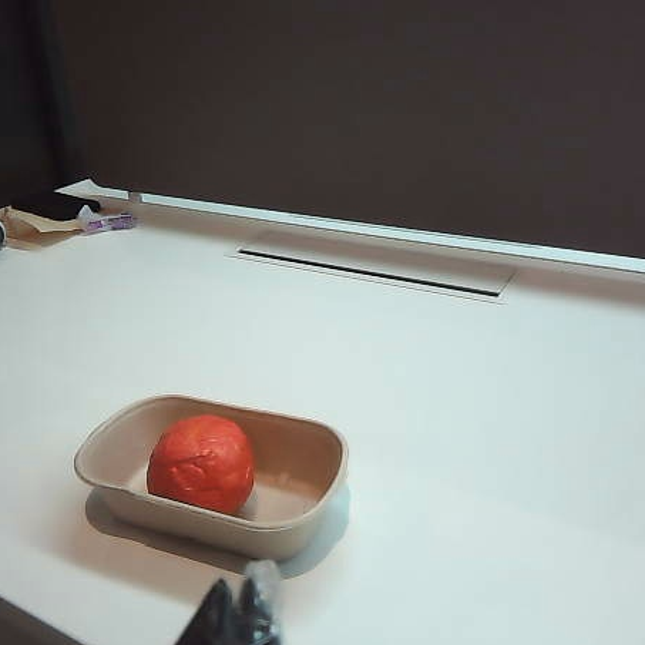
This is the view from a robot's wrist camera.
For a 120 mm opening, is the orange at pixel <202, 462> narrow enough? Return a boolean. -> true
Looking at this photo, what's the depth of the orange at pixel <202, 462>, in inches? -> around 16.4 in
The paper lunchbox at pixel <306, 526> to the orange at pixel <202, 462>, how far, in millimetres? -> around 78 mm
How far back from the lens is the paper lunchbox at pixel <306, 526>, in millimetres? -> around 398 mm
